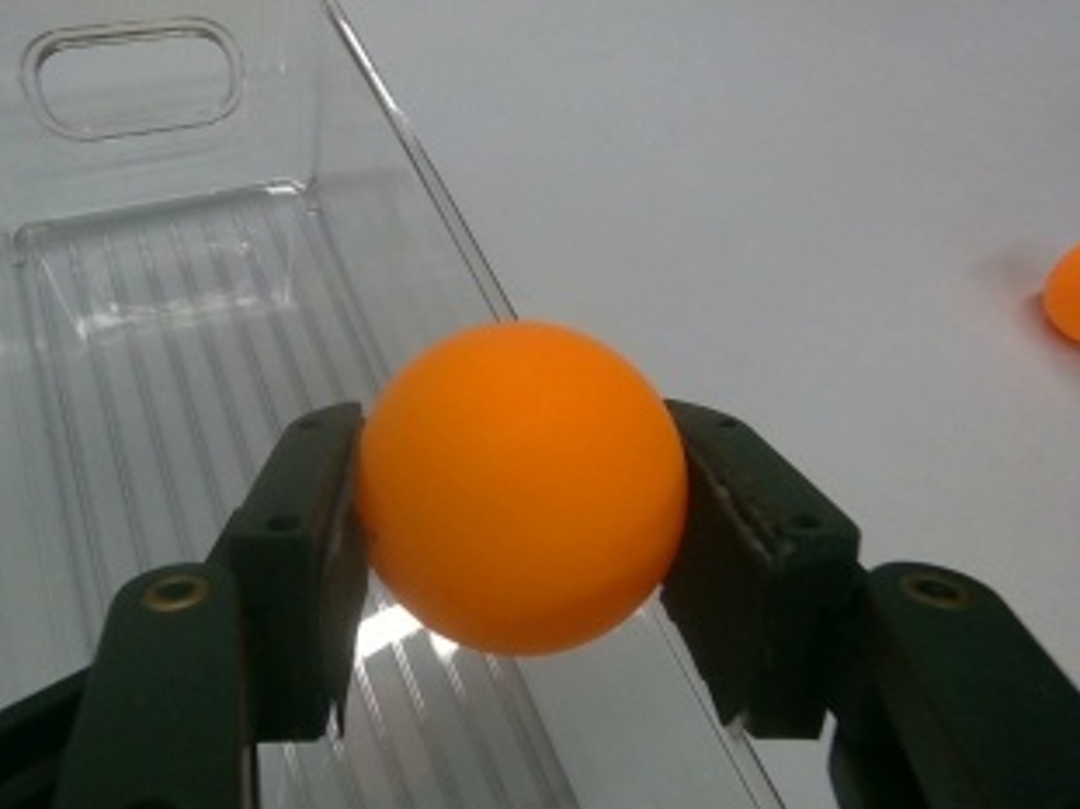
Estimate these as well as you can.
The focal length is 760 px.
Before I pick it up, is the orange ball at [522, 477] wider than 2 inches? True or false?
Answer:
False.
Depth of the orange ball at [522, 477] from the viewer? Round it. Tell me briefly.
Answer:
Looks like 3 inches.
